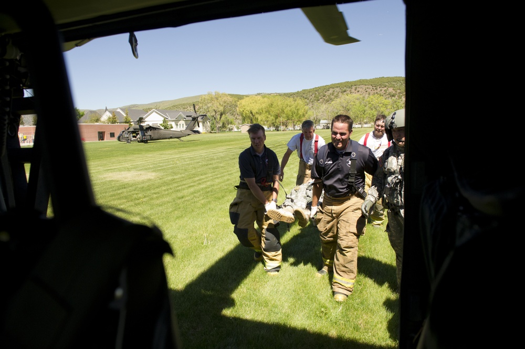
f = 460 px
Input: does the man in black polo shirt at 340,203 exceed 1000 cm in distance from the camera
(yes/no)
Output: no
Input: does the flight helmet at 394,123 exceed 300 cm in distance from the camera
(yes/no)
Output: yes
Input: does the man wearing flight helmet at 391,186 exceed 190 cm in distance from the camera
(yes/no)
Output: yes
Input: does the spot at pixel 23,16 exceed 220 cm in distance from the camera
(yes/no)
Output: yes
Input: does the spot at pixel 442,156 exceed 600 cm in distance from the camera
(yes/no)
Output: no
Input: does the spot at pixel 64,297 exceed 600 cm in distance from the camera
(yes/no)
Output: no
